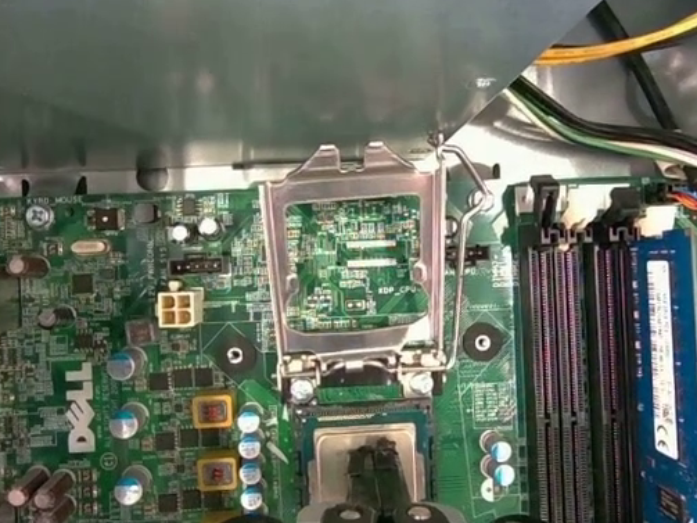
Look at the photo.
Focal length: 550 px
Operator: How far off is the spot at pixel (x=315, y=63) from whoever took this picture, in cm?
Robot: About 8.8 cm.
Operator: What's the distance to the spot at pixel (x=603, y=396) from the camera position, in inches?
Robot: Close to 6.5 in.
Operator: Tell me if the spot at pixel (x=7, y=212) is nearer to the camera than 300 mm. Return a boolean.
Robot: True
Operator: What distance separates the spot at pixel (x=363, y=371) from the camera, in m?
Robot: I'd say 0.164 m.
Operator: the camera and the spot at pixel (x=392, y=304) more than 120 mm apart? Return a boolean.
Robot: True
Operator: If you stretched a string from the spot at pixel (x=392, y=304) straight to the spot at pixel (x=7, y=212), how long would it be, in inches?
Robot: 4.7 in
